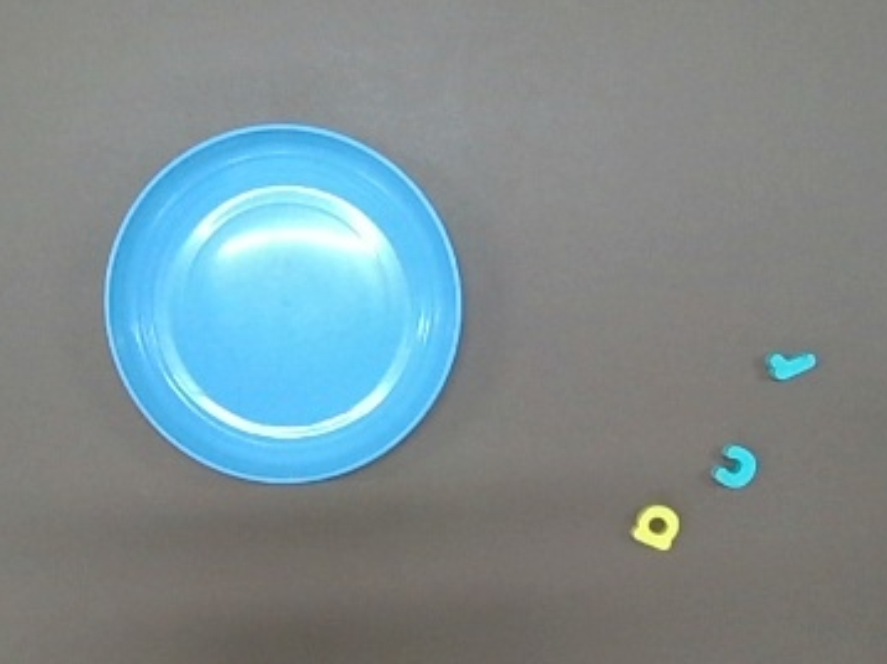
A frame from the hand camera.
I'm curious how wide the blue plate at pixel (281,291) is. About 197 millimetres.
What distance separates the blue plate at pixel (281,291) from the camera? About 549 millimetres.
